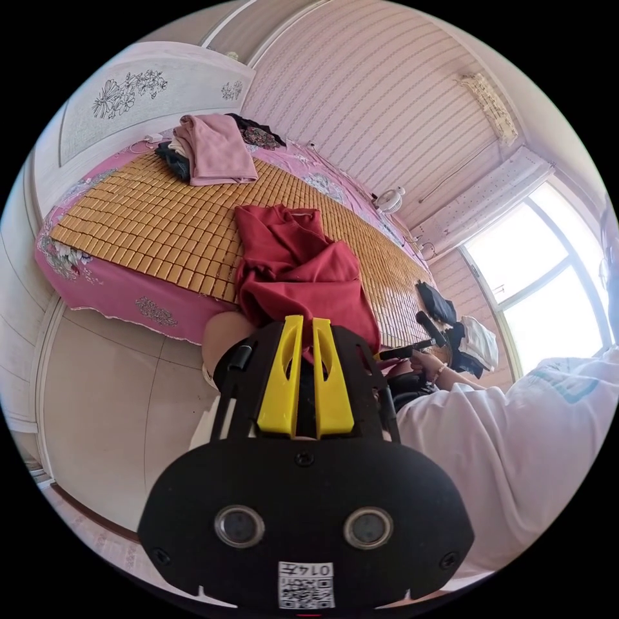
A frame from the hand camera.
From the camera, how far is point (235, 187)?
19.7 inches
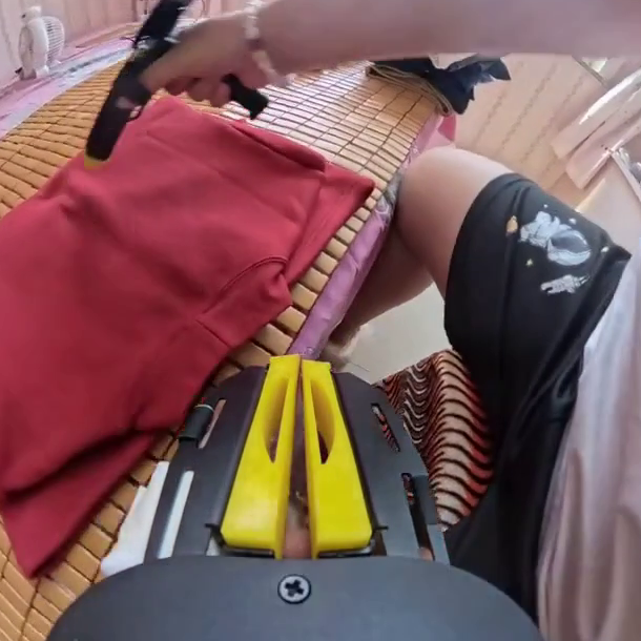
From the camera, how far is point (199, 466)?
2.7 inches
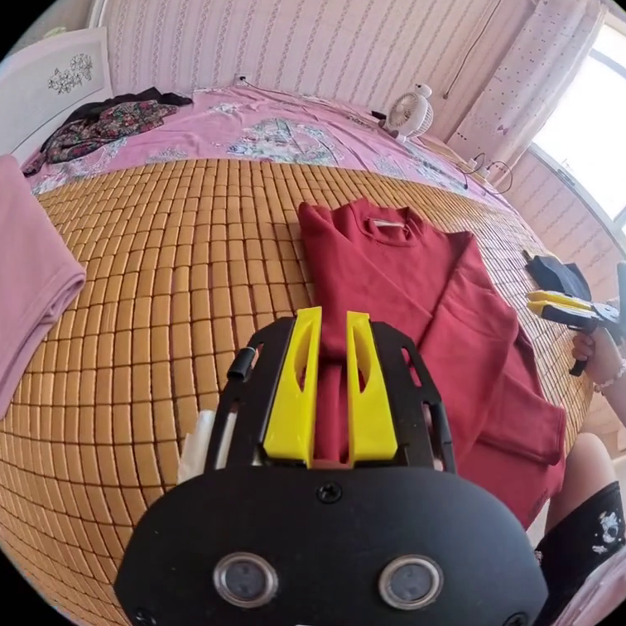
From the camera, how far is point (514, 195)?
46.4 inches
